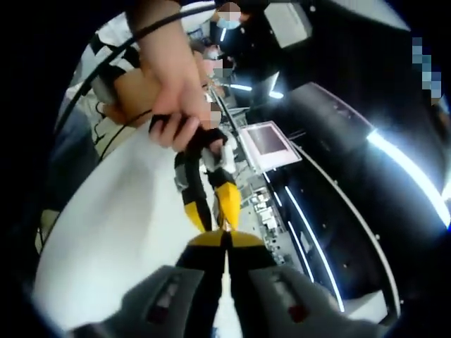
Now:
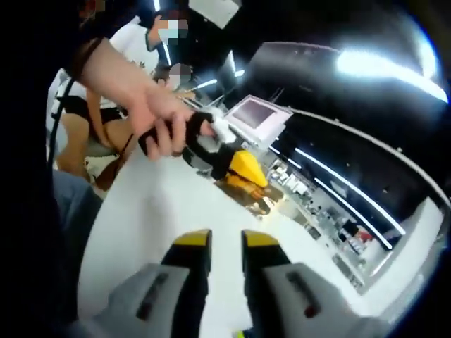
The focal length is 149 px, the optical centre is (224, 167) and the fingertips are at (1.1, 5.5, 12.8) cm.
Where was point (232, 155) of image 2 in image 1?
[222, 182]
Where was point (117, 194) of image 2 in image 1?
[111, 161]
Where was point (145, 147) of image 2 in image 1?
[152, 126]
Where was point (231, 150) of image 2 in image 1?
[224, 178]
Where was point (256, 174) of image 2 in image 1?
[232, 212]
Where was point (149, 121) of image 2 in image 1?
[170, 108]
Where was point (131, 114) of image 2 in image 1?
[161, 92]
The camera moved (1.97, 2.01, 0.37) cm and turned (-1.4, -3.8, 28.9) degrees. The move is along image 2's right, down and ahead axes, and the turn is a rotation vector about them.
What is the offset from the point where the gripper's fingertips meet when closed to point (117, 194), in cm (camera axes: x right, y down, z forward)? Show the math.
Match in image 1: (111, 161)
Lens distortion: too large to triangulate
Estimated depth ≈ 14.7 cm
Right of the camera ≈ -13.4 cm
Down from the camera ≈ 3.4 cm
From the fingertips = (right, down, depth) − fingertips = (-13.4, 3.4, 14.7) − (1.1, 5.5, 12.8) = (-14.5, -2.1, 1.9) cm
Between the fingers? no
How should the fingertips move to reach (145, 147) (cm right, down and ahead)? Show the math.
Match in image 1: (152, 126)
Lens distortion: too large to triangulate
Estimated depth ≈ 19.8 cm
Right of the camera ≈ -11.9 cm
Down from the camera ≈ -2.9 cm
From the fingertips = (right, down, depth) − fingertips = (-11.9, -2.9, 19.8) − (1.1, 5.5, 12.8) = (-13.0, -8.4, 7.0) cm
Between the fingers? no
